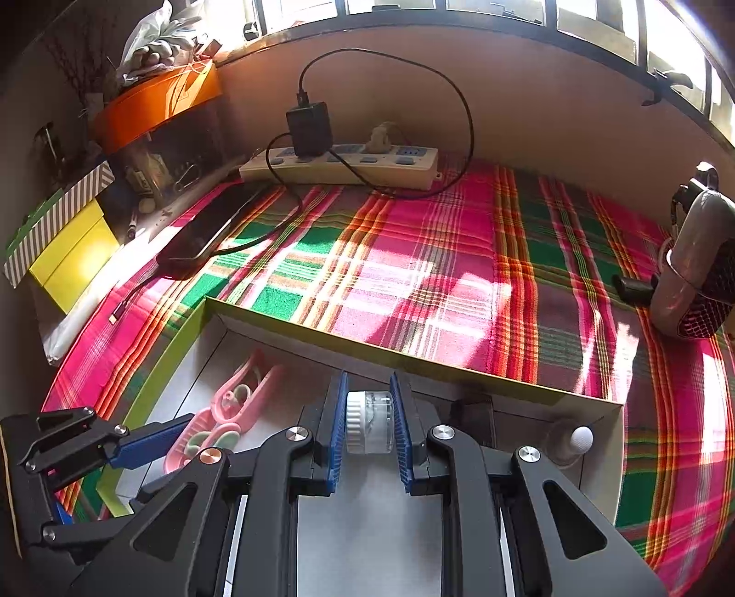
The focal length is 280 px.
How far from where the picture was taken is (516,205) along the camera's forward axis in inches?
9.99

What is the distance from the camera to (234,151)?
44.1cm

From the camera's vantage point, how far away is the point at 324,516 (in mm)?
106

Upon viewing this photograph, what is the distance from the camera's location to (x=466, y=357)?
154 millimetres

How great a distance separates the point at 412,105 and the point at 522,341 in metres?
0.332

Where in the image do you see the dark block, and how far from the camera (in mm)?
(475, 413), 108 mm

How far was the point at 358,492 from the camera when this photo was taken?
11.3cm

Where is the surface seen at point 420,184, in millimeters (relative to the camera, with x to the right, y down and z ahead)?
(57, -129, 270)

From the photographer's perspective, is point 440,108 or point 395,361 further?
point 440,108

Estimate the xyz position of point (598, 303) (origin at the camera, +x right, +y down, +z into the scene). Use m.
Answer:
(0.184, -0.004, 0.167)

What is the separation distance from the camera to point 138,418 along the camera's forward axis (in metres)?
0.113

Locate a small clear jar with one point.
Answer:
(370, 422)

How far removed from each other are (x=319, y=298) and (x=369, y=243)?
2.55 inches

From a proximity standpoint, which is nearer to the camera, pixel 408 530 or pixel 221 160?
pixel 408 530

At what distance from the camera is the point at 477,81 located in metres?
0.247

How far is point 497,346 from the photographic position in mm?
156

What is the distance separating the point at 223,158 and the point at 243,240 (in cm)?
31.9

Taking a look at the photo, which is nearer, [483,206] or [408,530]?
[408,530]

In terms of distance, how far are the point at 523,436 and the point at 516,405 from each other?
0.020 metres
